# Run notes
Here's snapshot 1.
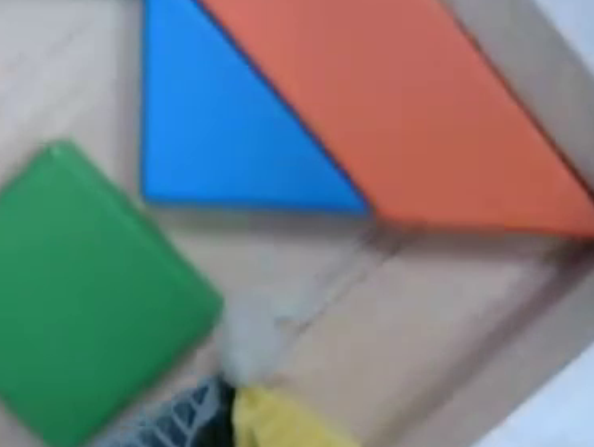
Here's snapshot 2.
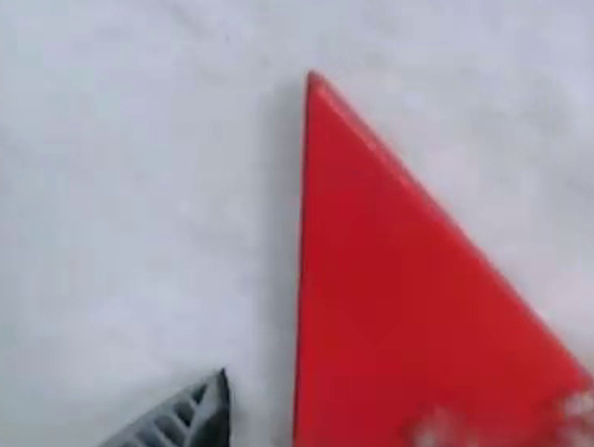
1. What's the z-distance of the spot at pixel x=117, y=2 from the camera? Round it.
Roughly 10 cm.
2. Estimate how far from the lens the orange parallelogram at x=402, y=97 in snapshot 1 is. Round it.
Roughly 11 cm.
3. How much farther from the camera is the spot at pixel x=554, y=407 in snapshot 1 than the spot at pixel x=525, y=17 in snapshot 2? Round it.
3 cm.
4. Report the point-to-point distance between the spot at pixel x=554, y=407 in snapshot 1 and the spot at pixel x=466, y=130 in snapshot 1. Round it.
Roughly 5 cm.
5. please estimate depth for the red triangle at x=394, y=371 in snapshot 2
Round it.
Roughly 10 cm.
